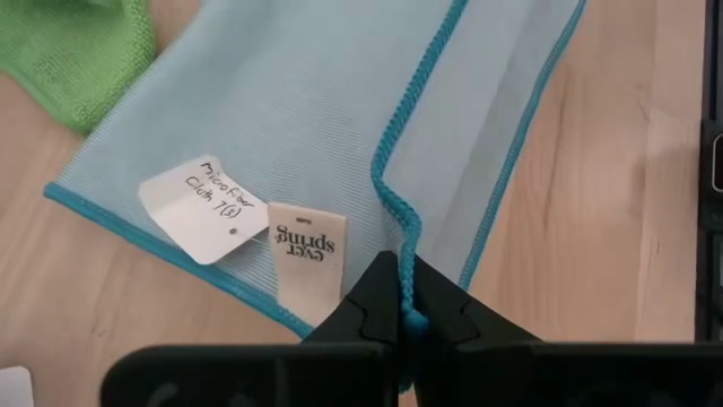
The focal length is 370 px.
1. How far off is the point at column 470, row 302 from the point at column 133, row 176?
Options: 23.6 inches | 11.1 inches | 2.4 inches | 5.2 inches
5.2 inches
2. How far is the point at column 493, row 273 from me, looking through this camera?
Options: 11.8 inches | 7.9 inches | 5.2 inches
7.9 inches
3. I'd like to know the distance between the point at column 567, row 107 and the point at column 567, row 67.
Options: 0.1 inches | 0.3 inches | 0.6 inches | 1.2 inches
1.2 inches
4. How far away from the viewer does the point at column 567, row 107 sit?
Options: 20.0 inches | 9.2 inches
9.2 inches
